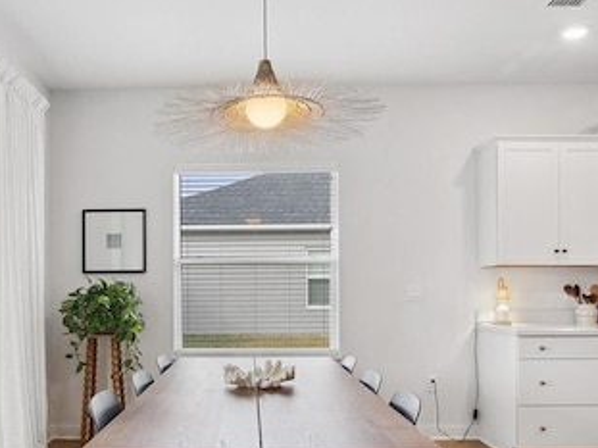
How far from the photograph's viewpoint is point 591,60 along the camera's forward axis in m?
4.82

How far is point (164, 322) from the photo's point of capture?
500 centimetres

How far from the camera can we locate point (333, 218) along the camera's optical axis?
5207 mm

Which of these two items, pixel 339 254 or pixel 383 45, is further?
pixel 339 254

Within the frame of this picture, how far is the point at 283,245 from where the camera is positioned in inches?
204

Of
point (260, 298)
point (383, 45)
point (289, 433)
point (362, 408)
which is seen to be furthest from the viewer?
point (260, 298)

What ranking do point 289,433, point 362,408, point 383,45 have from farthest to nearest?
point 383,45 > point 362,408 > point 289,433

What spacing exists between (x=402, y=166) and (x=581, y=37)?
58.4 inches

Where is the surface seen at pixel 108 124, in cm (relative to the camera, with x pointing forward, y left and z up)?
(506, 152, 79)

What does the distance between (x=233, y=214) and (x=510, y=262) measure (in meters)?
2.07

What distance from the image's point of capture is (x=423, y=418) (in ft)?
16.9

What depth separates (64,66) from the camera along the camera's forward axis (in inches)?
176

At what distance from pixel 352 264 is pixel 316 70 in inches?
59.1

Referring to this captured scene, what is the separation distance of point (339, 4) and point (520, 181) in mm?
2049

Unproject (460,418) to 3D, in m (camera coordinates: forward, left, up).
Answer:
(5.18, -1.23, -1.51)

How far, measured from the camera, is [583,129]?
5.37 m

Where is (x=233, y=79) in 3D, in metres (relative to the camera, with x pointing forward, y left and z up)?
(4.92, 0.50, 1.08)

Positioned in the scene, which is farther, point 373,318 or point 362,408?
point 373,318

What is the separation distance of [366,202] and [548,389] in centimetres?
184

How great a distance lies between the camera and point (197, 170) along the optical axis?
5100mm

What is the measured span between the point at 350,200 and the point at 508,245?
1182 mm

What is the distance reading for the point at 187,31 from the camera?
13.0ft

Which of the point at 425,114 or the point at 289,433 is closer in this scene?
the point at 289,433
